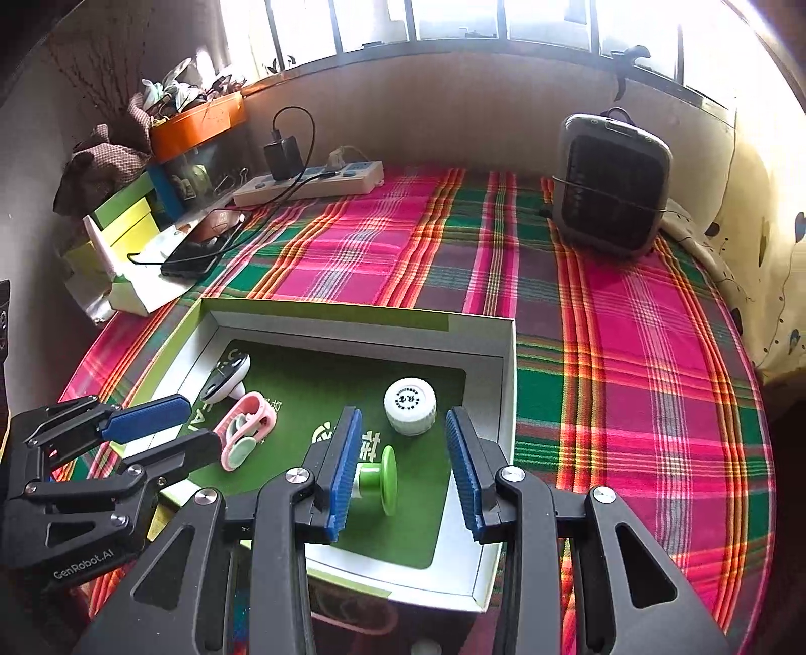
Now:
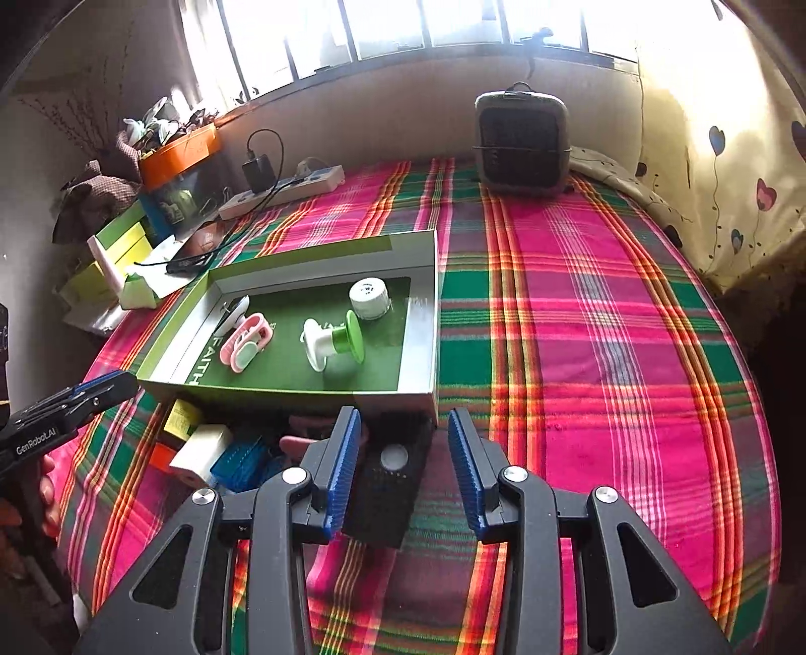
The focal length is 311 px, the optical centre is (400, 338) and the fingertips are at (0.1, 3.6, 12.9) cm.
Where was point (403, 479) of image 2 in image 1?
out of view
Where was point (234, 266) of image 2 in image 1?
[235, 300]
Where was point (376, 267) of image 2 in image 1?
[421, 345]
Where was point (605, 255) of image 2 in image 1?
[686, 364]
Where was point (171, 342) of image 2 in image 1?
[154, 391]
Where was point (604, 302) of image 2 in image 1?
[679, 439]
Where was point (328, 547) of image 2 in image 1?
out of view
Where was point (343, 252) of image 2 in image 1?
[380, 319]
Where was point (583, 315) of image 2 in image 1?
[656, 460]
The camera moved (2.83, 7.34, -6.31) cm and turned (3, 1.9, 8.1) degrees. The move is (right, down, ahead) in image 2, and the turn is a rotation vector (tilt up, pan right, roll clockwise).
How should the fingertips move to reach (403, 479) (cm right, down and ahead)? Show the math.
Match in image 1: out of view, so can't triangulate
Estimated depth ≈ 12.5 cm
Right of the camera ≈ 0.1 cm
Down from the camera ≈ 6.1 cm
From the fingertips = (right, down, depth) - fingertips = (0.1, 6.1, 12.5) - (0.1, 3.6, 12.9) = (0.0, 2.5, -0.4) cm
Would the fingertips close on that exact spot? no
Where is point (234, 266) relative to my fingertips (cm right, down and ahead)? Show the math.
Match in image 1: (235, 300)
Lens distortion: too large to triangulate
Estimated depth ≈ 27.0 cm
Right of the camera ≈ -16.4 cm
Down from the camera ≈ -7.1 cm
From the fingertips = (right, down, depth) - fingertips = (-16.4, -7.1, 27.0) - (0.1, 3.6, 12.9) = (-16.5, -10.7, 14.1) cm
Would the fingertips close on that exact spot? no
